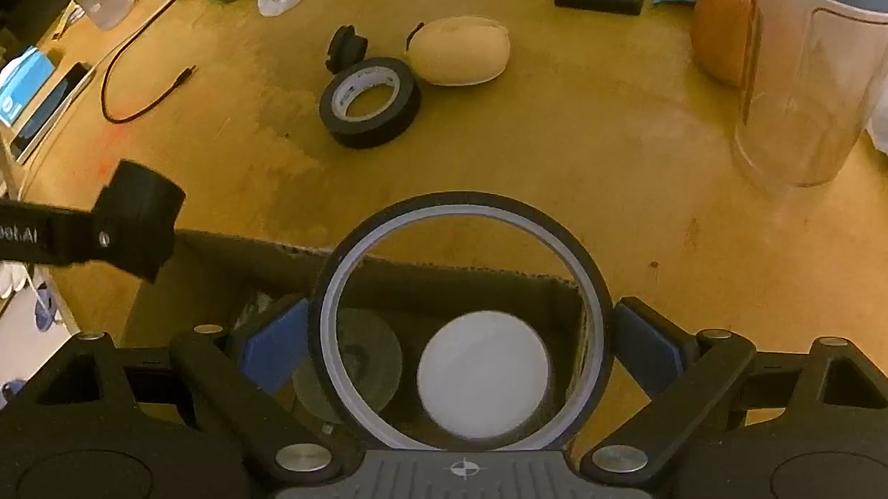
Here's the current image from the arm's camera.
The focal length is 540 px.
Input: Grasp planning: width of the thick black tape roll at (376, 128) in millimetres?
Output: 71 mm
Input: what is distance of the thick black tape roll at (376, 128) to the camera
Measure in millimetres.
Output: 357 mm
